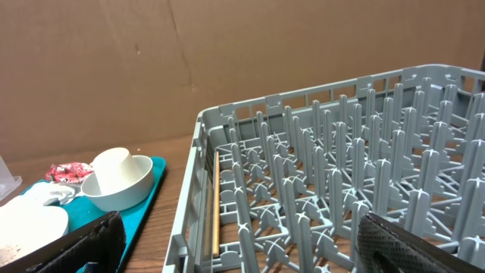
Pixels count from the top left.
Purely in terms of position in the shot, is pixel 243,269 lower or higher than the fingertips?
In the shot, pixel 243,269 appears lower than the fingertips.

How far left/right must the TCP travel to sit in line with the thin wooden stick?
Around 3.2 cm to the left.

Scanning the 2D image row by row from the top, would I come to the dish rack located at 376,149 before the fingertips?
Yes.

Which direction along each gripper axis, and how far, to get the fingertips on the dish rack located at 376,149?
Shift 20.5 cm to the right, 10.2 cm down and 26.1 cm forward.

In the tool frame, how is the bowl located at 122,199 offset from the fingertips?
The fingertips will meet the bowl located at 122,199 after a gripper-frame move of 19.0 cm to the left, 18.4 cm down and 23.9 cm forward.

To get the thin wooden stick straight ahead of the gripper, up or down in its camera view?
Down, toward the thin wooden stick.

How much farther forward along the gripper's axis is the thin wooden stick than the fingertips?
It's 16.5 cm.

